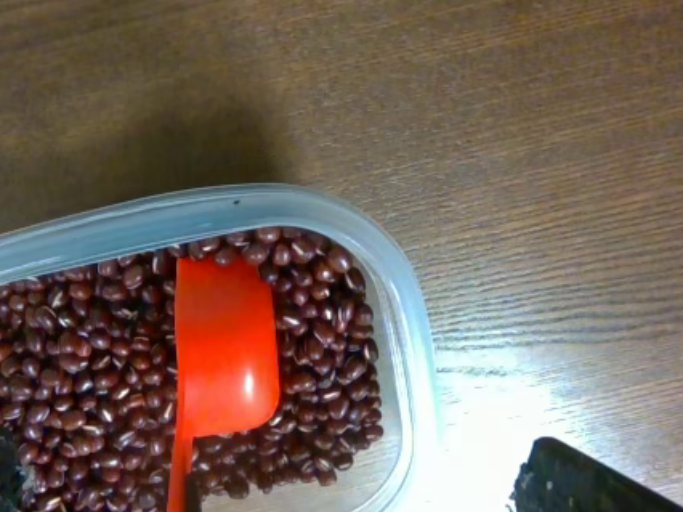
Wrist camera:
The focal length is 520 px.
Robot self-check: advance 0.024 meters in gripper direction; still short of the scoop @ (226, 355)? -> yes
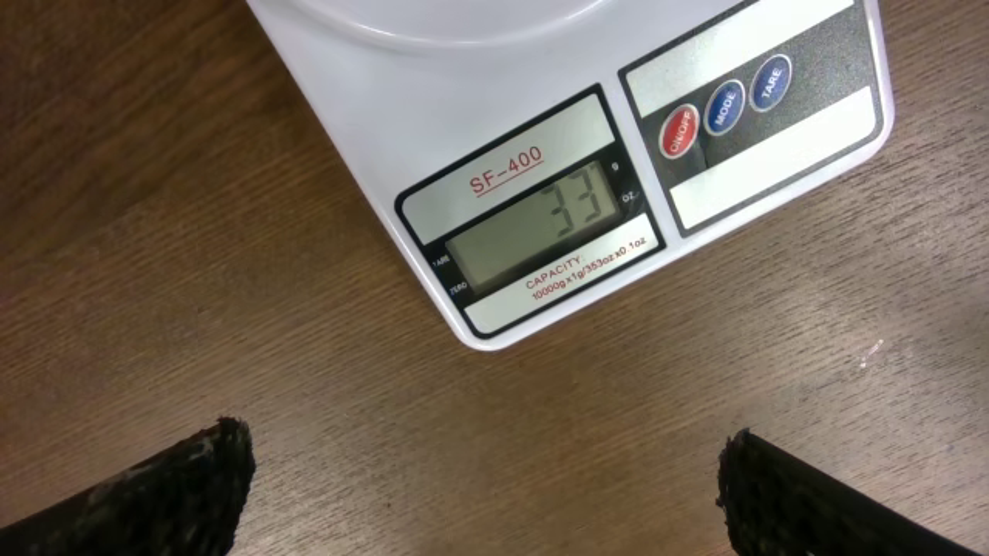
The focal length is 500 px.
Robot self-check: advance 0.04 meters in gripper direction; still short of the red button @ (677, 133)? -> yes
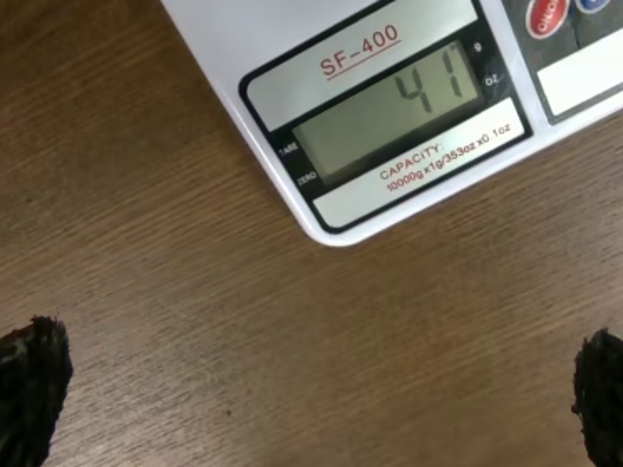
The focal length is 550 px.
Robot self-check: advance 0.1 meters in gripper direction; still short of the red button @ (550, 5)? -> no
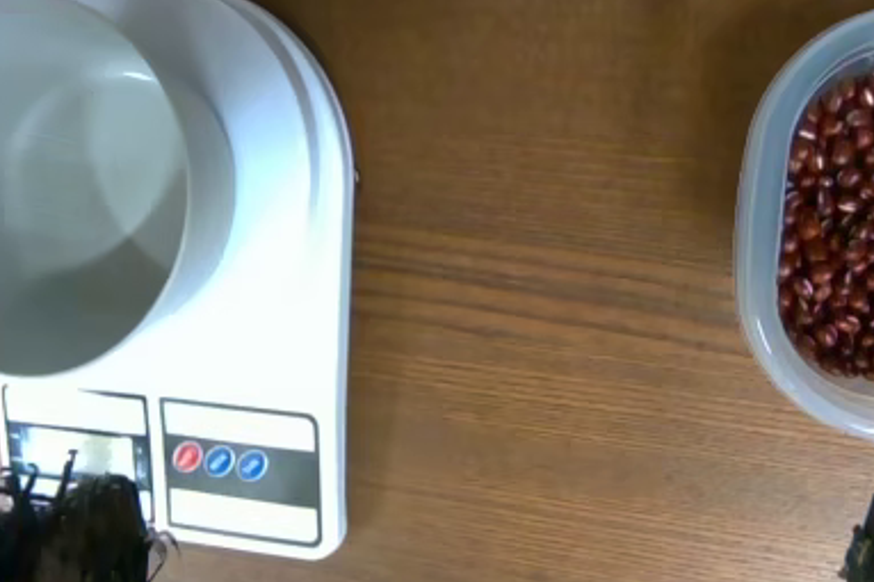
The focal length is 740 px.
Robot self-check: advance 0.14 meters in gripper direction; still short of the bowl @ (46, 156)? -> yes
